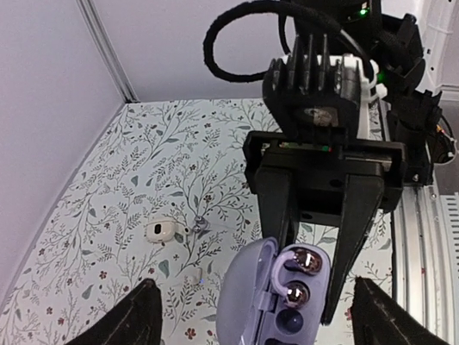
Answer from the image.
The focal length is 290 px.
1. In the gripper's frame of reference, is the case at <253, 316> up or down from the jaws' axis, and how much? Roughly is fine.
Down 0.03 metres
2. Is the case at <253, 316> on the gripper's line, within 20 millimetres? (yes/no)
No
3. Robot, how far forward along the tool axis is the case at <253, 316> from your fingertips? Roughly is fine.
Around 0.01 metres
